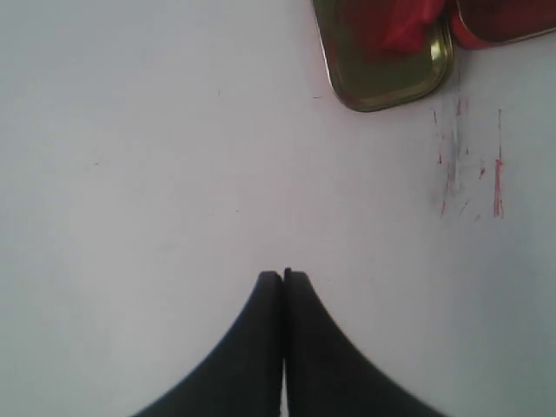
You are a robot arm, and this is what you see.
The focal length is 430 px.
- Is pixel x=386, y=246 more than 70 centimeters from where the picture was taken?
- nope
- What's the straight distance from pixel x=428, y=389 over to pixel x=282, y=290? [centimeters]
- 26.1 centimeters
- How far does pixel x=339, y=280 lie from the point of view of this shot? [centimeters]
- 29.4 centimeters
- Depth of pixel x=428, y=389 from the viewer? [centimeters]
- 30.8 centimeters
